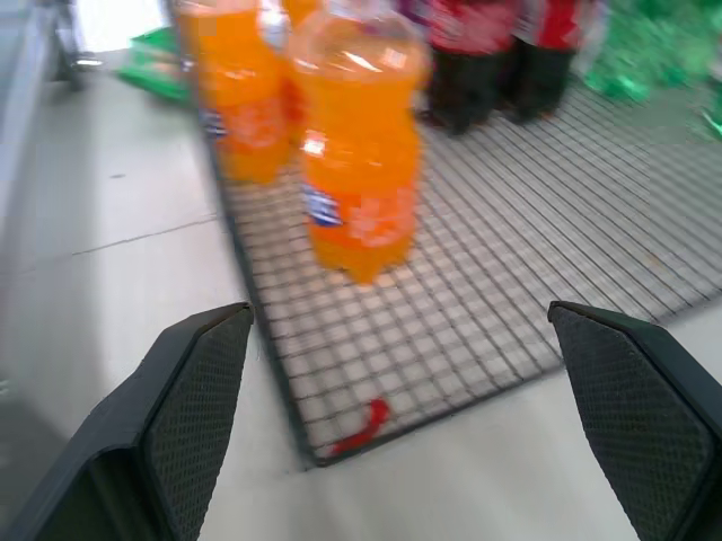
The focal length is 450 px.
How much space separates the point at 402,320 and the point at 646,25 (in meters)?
0.336

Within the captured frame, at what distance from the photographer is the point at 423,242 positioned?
0.937 ft

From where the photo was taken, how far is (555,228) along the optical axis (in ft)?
0.941

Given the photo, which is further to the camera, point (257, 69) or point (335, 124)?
point (257, 69)

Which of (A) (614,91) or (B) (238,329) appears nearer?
(B) (238,329)

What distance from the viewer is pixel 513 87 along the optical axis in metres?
0.356

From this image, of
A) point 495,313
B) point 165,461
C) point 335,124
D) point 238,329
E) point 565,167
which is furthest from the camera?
point 565,167

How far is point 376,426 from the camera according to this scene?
199 millimetres

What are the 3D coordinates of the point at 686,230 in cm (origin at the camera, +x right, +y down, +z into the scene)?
(20.9, -2.6, 27.9)

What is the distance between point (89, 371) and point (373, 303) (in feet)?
0.493

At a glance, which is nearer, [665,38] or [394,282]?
[394,282]

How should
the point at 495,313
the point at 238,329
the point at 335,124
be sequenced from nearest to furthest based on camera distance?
1. the point at 238,329
2. the point at 335,124
3. the point at 495,313

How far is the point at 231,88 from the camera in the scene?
267mm

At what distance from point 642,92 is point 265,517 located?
0.449 m

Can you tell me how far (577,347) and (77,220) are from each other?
1.040ft

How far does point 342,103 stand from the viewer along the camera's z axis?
18.8cm

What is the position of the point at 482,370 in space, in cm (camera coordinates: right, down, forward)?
(6.0, 4.8, 21.7)

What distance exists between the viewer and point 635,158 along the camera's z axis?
0.338 meters

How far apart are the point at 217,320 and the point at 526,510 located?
148 millimetres

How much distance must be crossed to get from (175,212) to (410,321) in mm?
180

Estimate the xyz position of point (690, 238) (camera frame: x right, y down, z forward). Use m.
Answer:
(0.208, -0.021, 0.274)

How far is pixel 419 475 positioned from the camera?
0.182m

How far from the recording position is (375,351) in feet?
0.752
